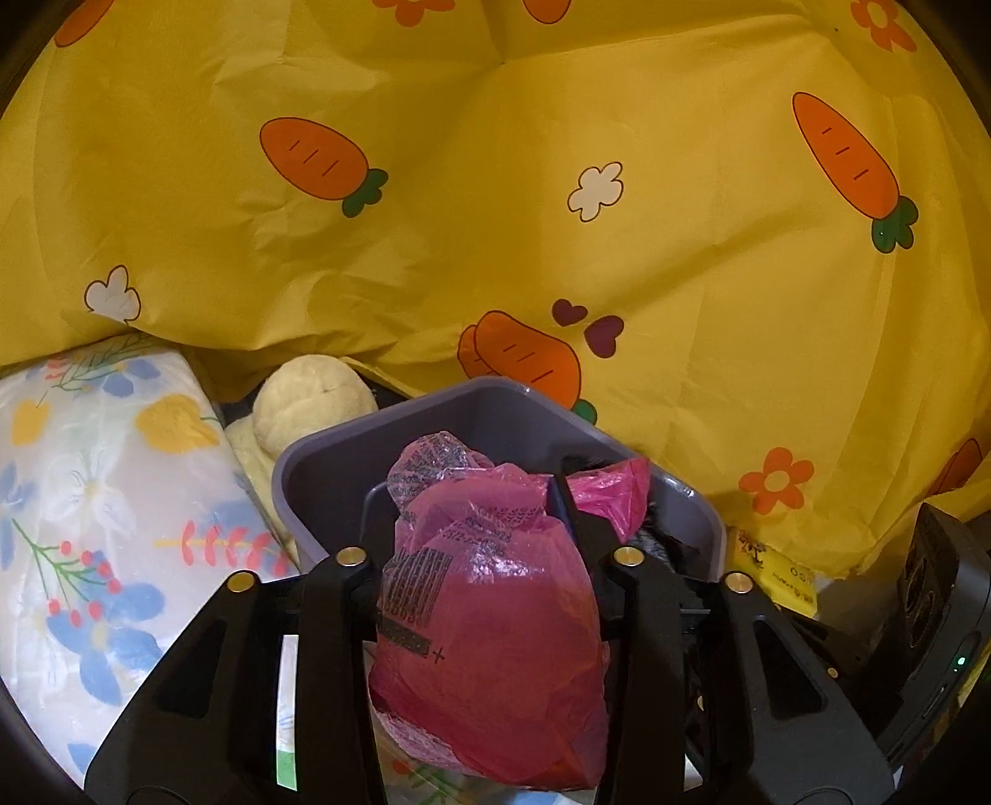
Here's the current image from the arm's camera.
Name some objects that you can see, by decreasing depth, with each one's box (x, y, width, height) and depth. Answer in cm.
- cream plush toy: [225, 355, 153, 209]; 32.2 cm
- gray plastic bin: [273, 378, 453, 202]; 20.9 cm

